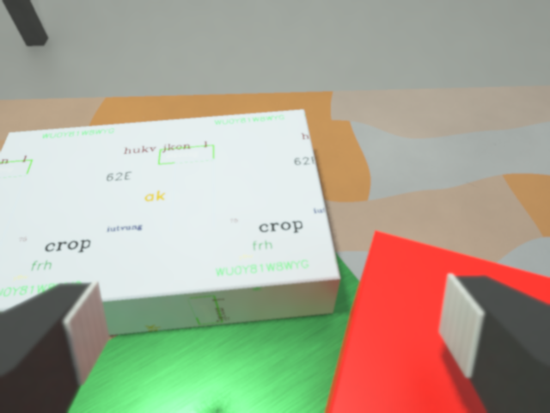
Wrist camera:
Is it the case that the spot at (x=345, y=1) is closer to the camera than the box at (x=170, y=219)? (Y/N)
N
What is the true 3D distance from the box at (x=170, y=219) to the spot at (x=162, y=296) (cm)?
Roughly 3.5 cm
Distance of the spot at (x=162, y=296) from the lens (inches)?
Roughly 6.2 in
